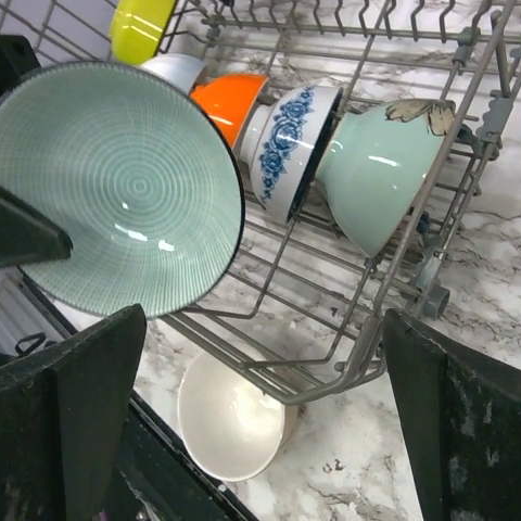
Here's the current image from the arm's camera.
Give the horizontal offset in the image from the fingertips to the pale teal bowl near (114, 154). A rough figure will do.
Close to 0.07 m to the left.
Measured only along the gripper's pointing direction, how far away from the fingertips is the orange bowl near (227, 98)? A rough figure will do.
I'd say 0.26 m.
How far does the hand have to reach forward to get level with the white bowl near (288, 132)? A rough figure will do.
0.19 m from the fingertips.
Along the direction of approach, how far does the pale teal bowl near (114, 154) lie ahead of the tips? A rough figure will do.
0.08 m ahead.
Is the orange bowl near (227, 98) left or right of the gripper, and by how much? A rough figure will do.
Approximately 0.04 m to the left.
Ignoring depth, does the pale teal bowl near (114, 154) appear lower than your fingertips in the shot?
No.
